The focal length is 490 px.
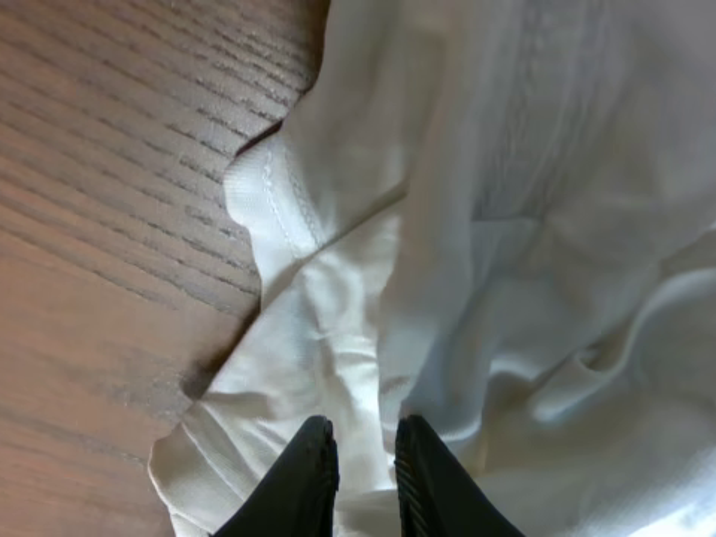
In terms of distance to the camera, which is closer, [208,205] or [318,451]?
[318,451]

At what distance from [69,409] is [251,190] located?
4.35 inches

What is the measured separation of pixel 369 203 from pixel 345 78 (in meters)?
0.025

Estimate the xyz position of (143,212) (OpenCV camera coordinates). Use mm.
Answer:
(-51, -13, 117)

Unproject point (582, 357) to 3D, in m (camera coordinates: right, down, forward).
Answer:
(0.050, 0.020, 0.107)

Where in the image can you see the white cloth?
(558,224)

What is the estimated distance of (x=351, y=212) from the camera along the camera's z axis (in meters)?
0.104

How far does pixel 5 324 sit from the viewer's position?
0.140 metres

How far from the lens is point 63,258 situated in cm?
12.6

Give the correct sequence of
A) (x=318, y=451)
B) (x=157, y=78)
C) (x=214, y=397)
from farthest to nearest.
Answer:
(x=214, y=397)
(x=157, y=78)
(x=318, y=451)

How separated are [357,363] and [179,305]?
0.051 meters

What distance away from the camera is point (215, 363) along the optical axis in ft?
0.472

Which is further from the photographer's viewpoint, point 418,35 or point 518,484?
point 518,484

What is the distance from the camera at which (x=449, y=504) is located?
0.198ft

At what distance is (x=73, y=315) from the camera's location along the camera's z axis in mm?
136

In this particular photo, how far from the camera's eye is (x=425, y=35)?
3.38 inches

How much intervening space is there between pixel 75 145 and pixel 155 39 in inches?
1.26

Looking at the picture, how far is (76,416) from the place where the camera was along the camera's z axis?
0.161 metres
